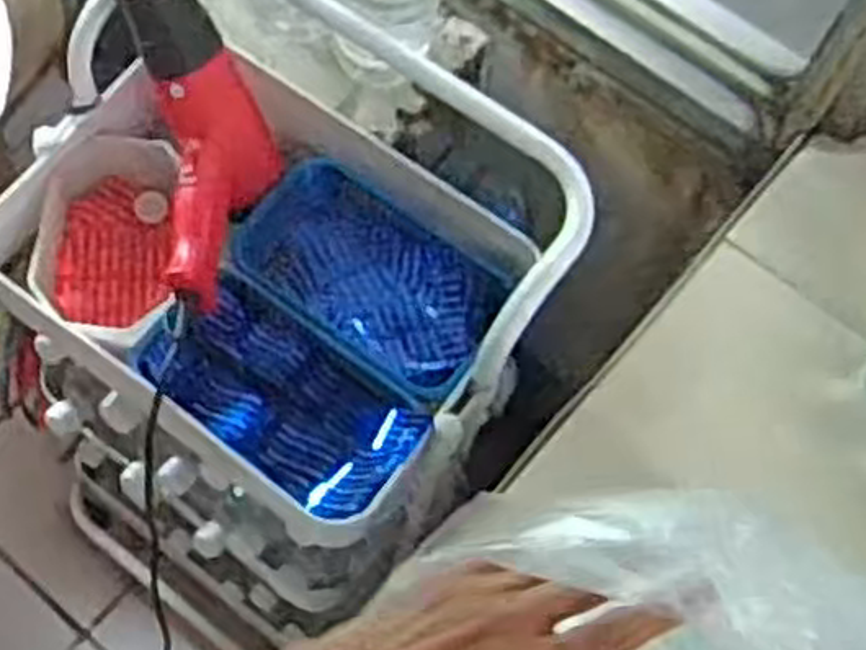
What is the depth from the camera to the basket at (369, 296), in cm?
100.9
